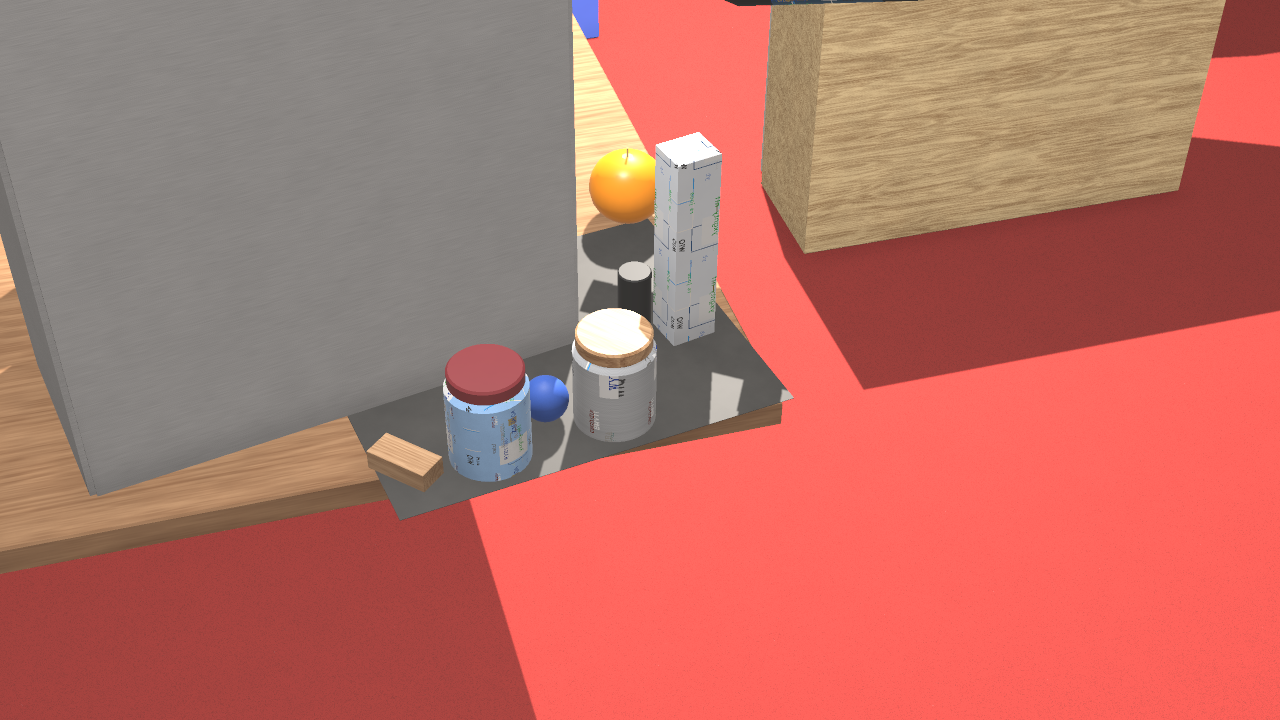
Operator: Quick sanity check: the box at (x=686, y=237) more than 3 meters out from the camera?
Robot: no
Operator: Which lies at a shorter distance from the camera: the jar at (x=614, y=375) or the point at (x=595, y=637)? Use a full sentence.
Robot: Of the jar at (x=614, y=375) and the point at (x=595, y=637), the lower depth value goes to the jar at (x=614, y=375).
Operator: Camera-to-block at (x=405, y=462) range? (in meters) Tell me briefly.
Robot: The depth at the block at (x=405, y=462) is 1.48 meters.
